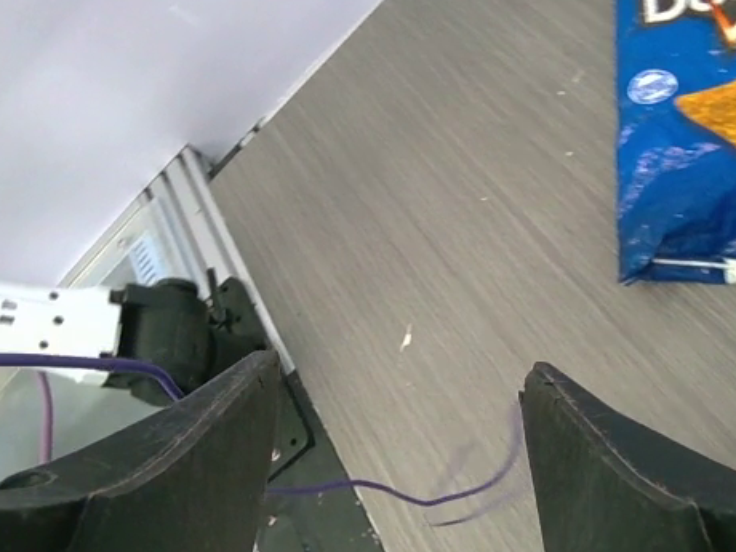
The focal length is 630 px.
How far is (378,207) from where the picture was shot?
0.56 m

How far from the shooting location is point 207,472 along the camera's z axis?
99 mm

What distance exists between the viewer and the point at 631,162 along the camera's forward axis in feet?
1.33

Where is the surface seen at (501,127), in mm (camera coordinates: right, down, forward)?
(109, -121, 506)

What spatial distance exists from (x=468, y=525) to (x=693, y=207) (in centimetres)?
25.2

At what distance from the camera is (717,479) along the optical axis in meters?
0.07

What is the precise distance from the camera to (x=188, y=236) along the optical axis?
0.69 meters

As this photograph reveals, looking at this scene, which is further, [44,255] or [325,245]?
[44,255]

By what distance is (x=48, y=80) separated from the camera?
63.4 cm

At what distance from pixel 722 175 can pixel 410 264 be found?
0.786 feet

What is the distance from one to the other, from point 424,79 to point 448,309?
225 mm

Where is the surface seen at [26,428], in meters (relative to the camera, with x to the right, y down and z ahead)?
(-0.398, 0.178, 0.749)

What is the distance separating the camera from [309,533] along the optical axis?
0.48m

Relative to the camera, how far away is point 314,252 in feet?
1.91

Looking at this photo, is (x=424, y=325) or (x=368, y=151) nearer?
(x=424, y=325)

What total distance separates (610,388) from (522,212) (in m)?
0.15

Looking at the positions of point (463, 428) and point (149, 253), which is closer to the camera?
point (463, 428)
